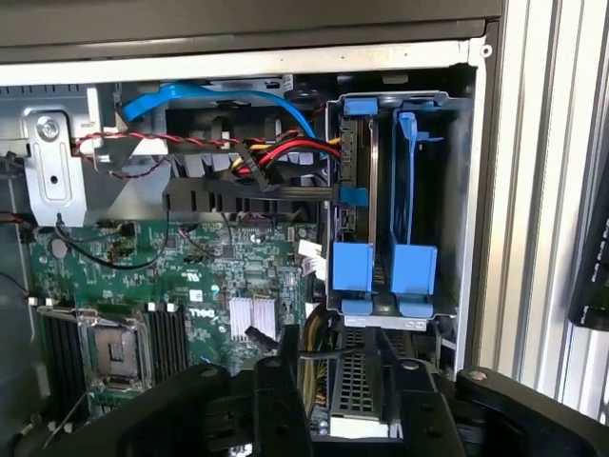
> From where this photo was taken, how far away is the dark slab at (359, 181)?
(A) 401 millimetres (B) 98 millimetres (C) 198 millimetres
C
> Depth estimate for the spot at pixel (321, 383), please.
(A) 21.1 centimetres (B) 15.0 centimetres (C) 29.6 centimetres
C
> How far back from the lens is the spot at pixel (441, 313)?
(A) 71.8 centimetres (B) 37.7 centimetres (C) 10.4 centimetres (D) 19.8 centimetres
D
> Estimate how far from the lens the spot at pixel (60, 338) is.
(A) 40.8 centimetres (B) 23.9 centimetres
A
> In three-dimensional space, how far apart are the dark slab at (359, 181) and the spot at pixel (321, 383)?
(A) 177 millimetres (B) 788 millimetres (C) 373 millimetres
A
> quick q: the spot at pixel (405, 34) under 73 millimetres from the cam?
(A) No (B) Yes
A
